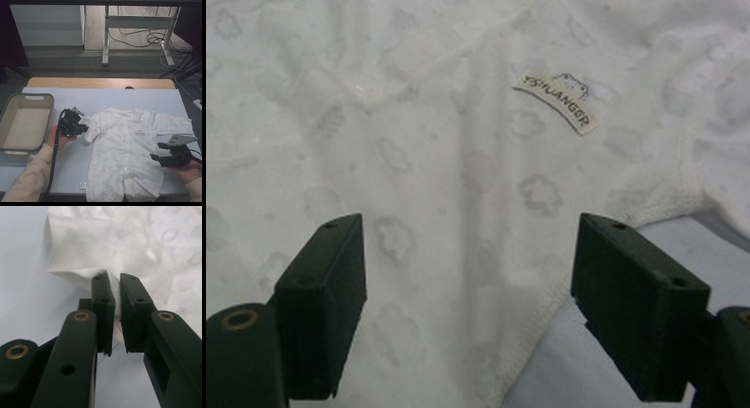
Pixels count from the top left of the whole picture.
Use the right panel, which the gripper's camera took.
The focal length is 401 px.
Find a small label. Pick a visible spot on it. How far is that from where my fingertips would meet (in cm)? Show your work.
Where the fingertips would meet: at (464, 243), depth ≈ 11.2 cm
Small label: at (558, 102), depth ≈ 17.5 cm
Forward = object depth − fingertip depth = 17.5 − 11.2 = 6.3 cm
Right of the fingertips ≈ 4.6 cm
Down from the fingertips ≈ -5.8 cm
Straight-line distance = √(forward² + right² + down²) = √(6.3² + 4.6² + (-5.8)²) = 9.7 cm
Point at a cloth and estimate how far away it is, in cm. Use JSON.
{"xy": [412, 138], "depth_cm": 16.8}
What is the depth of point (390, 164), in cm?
16.1
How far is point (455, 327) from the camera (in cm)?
12.8
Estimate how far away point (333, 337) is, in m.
0.072
